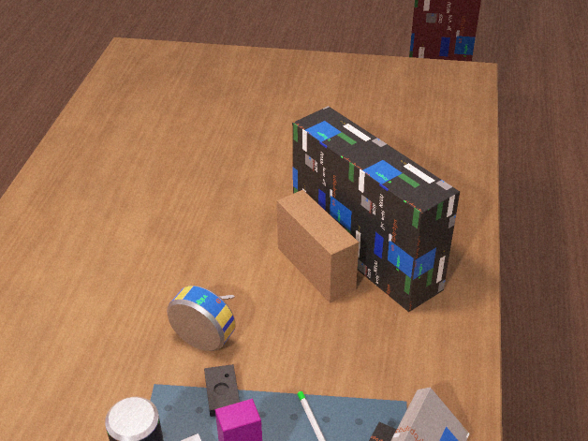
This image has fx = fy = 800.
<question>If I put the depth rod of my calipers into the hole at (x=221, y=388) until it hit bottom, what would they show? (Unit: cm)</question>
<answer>0.5 cm</answer>
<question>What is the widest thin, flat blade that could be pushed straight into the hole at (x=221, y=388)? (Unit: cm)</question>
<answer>1.8 cm</answer>
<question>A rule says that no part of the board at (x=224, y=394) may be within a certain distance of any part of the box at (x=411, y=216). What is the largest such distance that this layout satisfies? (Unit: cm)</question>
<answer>23.7 cm</answer>
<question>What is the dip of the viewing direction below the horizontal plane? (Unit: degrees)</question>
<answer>41°</answer>
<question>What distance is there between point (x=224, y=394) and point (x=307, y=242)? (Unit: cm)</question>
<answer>23.5 cm</answer>
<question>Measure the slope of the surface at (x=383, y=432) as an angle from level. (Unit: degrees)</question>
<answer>0°</answer>
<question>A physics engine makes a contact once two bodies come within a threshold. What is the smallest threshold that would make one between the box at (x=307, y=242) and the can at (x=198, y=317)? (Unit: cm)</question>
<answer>13.9 cm</answer>
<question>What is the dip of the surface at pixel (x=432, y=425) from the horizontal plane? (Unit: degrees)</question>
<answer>45°</answer>
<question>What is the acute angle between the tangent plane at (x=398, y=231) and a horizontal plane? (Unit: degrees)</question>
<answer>90°</answer>
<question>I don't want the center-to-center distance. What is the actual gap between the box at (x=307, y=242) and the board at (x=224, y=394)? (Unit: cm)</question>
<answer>16.8 cm</answer>
